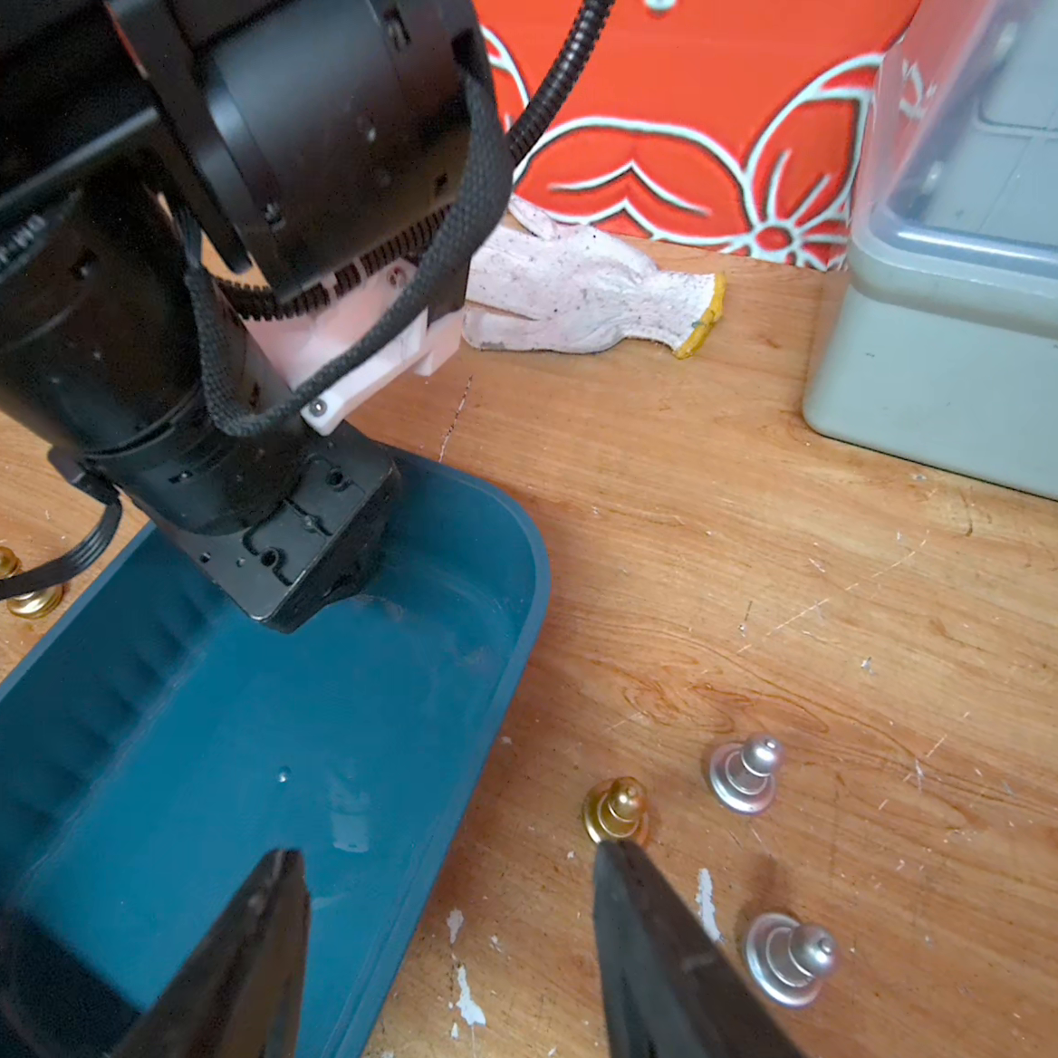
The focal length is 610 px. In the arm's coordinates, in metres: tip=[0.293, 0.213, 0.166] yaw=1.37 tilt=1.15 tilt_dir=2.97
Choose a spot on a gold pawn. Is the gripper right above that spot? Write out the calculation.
Gold pawn: pixel (616, 805)
Going straight down, the gripper lands at: (480, 983)
Error right in the picture ≈ 0.049 m
Error up in the picture ≈ 0.045 m
Picture right, in the arm's axes = (cos(yaw), sin(yaw)) = (cos(1.37), sin(1.37)) = (0.199, 0.980)
Picture up, in the arm's axes = (-sin(yaw), cos(yaw)) = (-0.980, 0.199)
Move = error right × picture right + error up × picture up = 0.049 × (0.199, 0.980) + 0.045 × (-0.980, 0.199) = (-0.034, 0.057) m
New position = tip + move = (0.293, 0.213) + (-0.034, 0.057) = (0.259, 0.270) m
Distance to move = √((-0.034)² + 0.057²) = 0.066 m
Lined up (within 0.02 m)? 0.066 ≥ 0.02, so no
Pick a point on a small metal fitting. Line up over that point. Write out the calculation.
Small metal fitting: pixel (791, 953)
Going straight down, the gripper lands at: (480, 983)
Error right in the picture ≈ 0.097 m
Error up in the picture ≈ 0.005 m
Picture right, in the arm's axes = (cos(yaw), sin(yaw)) = (cos(1.37), sin(1.37)) = (0.199, 0.980)
Picture up, in the arm's axes = (-sin(yaw), cos(yaw)) = (-0.980, 0.199)
Move = error right × picture right + error up × picture up = 0.097 × (0.199, 0.980) + 0.005 × (-0.980, 0.199) = (0.014, 0.096) m
New position = tip + move = (0.293, 0.213) + (0.014, 0.096) = (0.307, 0.309) m
Distance to move = √(0.014² + 0.096²) = 0.097 m
Lined up before moving (within 0.02 m)? 0.097 ≥ 0.02, so no
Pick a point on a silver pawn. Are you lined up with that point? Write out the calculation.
Silver pawn: pixel (743, 764)
Going straight down, the gripper lands at: (480, 983)
Error right in the picture ≈ 0.098 m
Error up in the picture ≈ 0.060 m
Picture right, in the arm's axes = (cos(yaw), sin(yaw)) = (cos(1.37), sin(1.37)) = (0.199, 0.980)
Picture up, in the arm's axes = (-sin(yaw), cos(yaw)) = (-0.980, 0.199)
Move = error right × picture right + error up × picture up = 0.098 × (0.199, 0.980) + 0.060 × (-0.980, 0.199) = (-0.039, 0.108) m
New position = tip + move = (0.293, 0.213) + (-0.039, 0.108) = (0.254, 0.321) m
Distance to move = √((-0.039)² + 0.108²) = 0.115 m
Lined up (within 0.02 m)? 0.115 ≥ 0.02, so no
